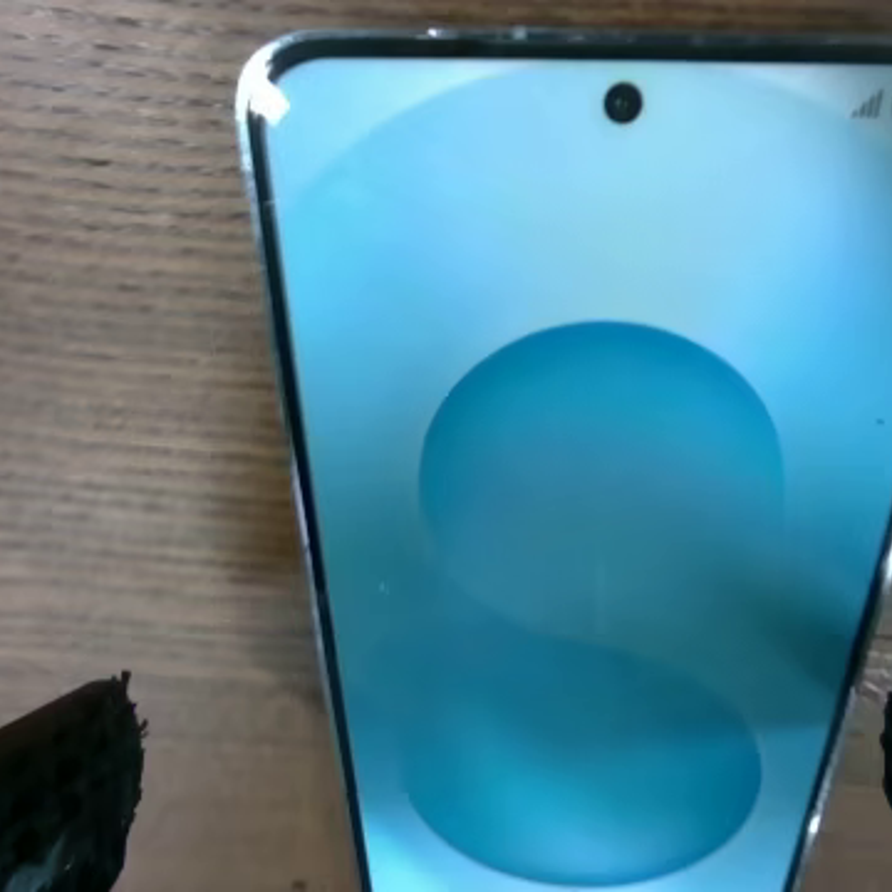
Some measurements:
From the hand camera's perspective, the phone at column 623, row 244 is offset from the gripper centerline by 5.6 cm up.
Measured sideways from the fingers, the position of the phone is 1.0 cm to the right.
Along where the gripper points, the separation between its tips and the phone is 0.8 cm.
